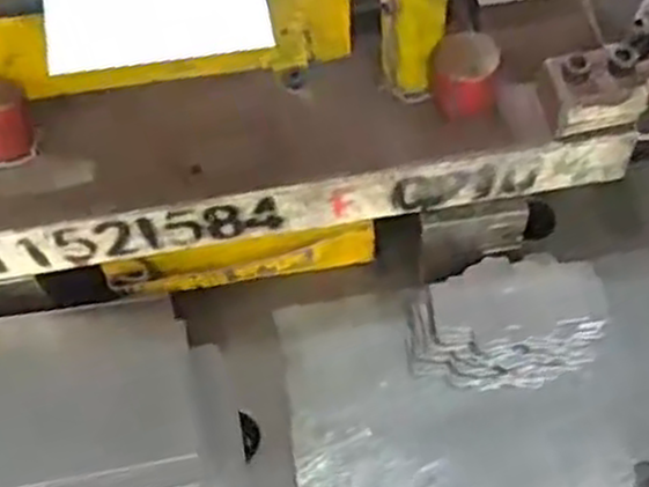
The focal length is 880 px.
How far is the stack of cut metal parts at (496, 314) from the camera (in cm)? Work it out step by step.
Endpoints: (408, 327), (608, 318)
Physical size ≈ 14.4 cm
Size in the image = sqrt((608 - 408)^2 + (327 - 318)^2) = 200 px
Depth = focal length * physical size / size in the image = 880 * 14.4 / 200 = 63.4 cm
